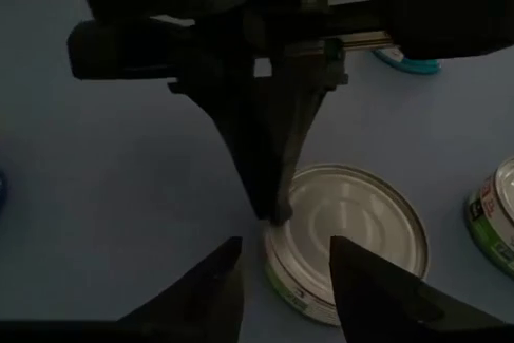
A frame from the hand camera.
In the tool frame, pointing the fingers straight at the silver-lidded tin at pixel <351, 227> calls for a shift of 3.9 centimeters to the right and 2.2 centimeters down.
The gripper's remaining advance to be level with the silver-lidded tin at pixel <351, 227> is 6.2 centimeters.
